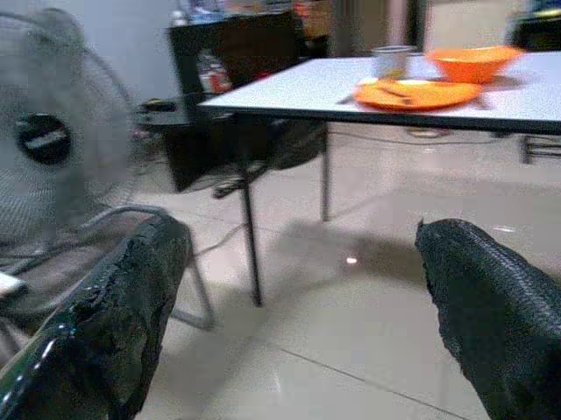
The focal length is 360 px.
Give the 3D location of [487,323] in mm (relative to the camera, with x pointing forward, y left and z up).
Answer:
(70, -40, -23)

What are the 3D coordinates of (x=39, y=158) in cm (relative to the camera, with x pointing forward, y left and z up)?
(66.4, 45.6, 9.1)

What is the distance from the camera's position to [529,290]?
0.063 m

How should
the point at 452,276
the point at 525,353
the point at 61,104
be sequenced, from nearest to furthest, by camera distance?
1. the point at 525,353
2. the point at 452,276
3. the point at 61,104

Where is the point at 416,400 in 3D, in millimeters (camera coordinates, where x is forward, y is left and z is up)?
(845, -317, -458)

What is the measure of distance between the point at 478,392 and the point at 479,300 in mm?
20

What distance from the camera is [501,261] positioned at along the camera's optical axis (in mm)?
71

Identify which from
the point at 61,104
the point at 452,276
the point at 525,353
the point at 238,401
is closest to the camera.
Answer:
the point at 525,353

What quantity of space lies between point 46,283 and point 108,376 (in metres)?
0.900

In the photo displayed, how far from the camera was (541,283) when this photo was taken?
0.211ft

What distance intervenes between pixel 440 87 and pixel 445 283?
693 mm

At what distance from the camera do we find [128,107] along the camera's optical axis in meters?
0.820

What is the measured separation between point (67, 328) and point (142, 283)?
0.017 metres

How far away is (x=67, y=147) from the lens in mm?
698

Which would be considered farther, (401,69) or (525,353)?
(401,69)

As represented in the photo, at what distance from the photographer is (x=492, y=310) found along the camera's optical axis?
6.9 centimetres

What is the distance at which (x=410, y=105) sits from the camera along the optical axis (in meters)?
0.616

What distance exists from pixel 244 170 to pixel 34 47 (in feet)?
1.623

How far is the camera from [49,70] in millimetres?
683

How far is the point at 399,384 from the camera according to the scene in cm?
87.8

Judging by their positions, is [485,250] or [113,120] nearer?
[485,250]

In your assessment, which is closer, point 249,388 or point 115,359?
point 115,359
